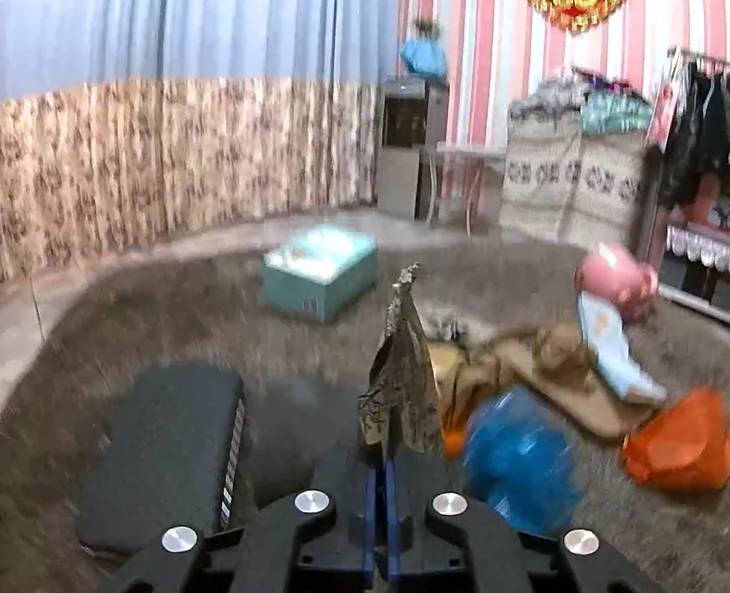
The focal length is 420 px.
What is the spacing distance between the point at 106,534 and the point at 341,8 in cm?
317.4

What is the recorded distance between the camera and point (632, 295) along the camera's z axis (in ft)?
1.310

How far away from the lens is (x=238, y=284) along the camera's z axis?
44.3 centimetres

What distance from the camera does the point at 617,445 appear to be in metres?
0.240

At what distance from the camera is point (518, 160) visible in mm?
2172

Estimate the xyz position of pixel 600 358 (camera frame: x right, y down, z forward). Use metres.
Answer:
(0.204, 0.052, 0.323)

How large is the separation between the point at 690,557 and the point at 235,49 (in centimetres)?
275.8

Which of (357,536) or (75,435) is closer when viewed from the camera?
(357,536)

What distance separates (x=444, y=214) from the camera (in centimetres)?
292.6

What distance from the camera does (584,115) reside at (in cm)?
180.0

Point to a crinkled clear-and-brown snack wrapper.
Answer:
(403, 373)

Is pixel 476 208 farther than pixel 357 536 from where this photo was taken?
Yes

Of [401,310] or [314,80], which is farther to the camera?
[314,80]

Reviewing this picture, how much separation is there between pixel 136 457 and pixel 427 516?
0.207m

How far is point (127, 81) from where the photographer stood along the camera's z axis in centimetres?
175.1

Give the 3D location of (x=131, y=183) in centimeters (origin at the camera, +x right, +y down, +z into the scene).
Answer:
(-127.3, -62.5, 199.5)

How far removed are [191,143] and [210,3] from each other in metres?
0.880

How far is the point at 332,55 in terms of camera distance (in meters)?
2.594
